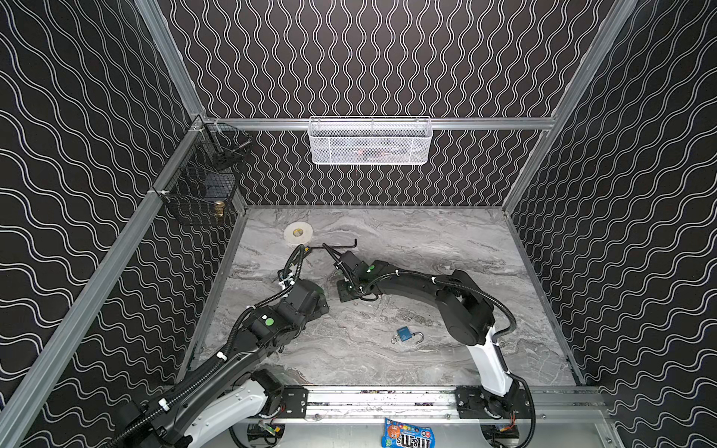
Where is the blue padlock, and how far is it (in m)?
(404, 333), 0.874 m
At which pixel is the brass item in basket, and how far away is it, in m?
(219, 205), 0.826 m
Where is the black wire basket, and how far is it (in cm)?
(200, 186), 95.6 cm
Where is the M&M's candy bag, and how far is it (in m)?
(396, 434), 0.701 m
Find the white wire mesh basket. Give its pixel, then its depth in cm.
(368, 140), 61.5 cm
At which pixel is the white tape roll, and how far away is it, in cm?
(297, 233), 112.9 cm
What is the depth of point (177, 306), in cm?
82.9
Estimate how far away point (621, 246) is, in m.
0.695
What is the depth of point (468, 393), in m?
0.766
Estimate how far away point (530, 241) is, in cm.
109.8
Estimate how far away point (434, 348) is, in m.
0.854
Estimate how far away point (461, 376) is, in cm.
80.7
